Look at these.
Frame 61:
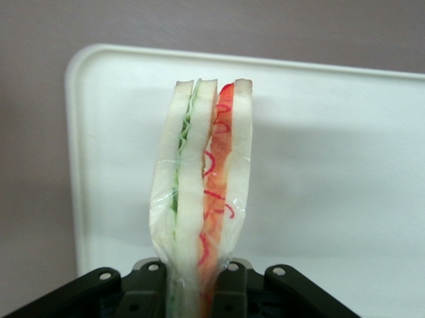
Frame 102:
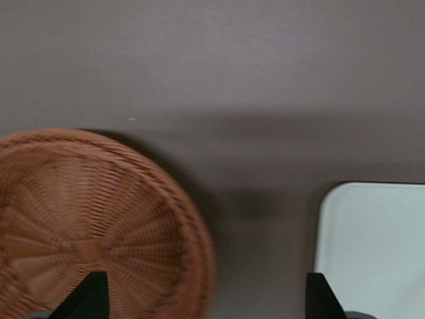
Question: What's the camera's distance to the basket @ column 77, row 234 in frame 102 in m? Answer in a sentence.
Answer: Looking through the camera, the basket @ column 77, row 234 in frame 102 is about 0.394 m away.

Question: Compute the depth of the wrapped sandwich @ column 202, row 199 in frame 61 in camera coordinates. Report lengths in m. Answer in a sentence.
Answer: Relative to the camera, the wrapped sandwich @ column 202, row 199 in frame 61 sits at a depth of 0.122 m.

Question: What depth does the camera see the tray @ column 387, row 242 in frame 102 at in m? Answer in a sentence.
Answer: The estimated depth of the tray @ column 387, row 242 in frame 102 from the camera is 0.369 m.

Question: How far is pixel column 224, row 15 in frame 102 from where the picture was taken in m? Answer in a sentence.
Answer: From the lens, pixel column 224, row 15 in frame 102 is about 0.335 m away.

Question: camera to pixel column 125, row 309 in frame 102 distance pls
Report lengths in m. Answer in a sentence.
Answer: Pixel column 125, row 309 in frame 102 sits 0.414 m from the camera.

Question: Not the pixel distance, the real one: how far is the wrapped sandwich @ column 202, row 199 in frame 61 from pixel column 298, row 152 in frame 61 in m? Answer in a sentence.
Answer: Pixel column 298, row 152 in frame 61 lies at a distance from the wrapped sandwich @ column 202, row 199 in frame 61 of about 0.144 m.

